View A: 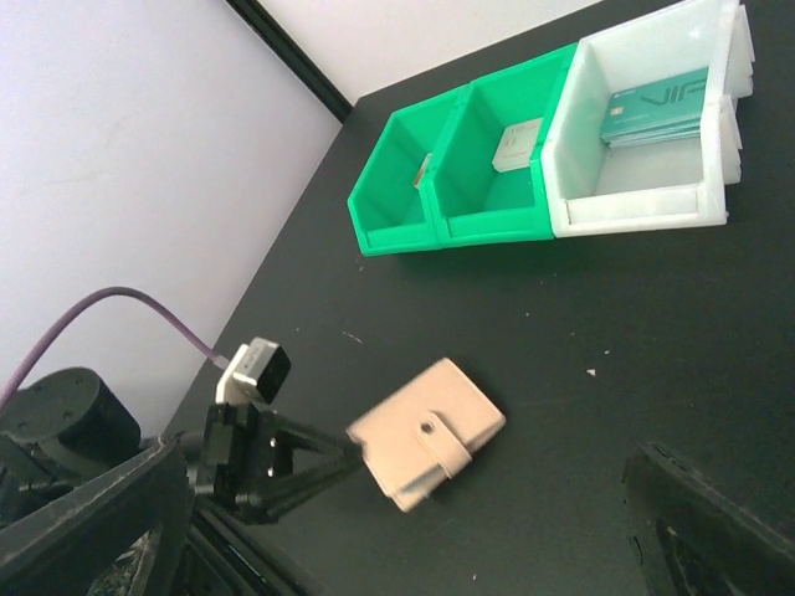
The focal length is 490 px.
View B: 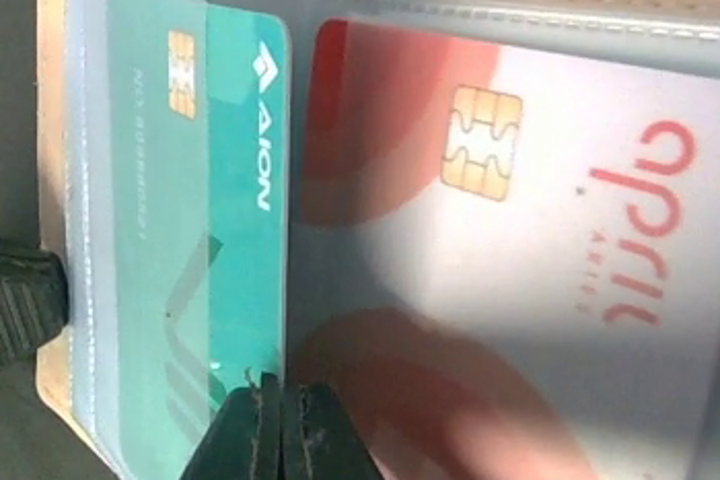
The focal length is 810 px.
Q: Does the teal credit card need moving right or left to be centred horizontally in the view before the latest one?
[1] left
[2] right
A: [1]
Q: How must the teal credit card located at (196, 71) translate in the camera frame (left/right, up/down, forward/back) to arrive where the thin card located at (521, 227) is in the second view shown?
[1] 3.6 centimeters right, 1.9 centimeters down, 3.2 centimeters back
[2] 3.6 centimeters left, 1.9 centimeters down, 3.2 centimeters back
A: [1]
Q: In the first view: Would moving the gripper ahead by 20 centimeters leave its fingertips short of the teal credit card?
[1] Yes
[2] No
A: [1]
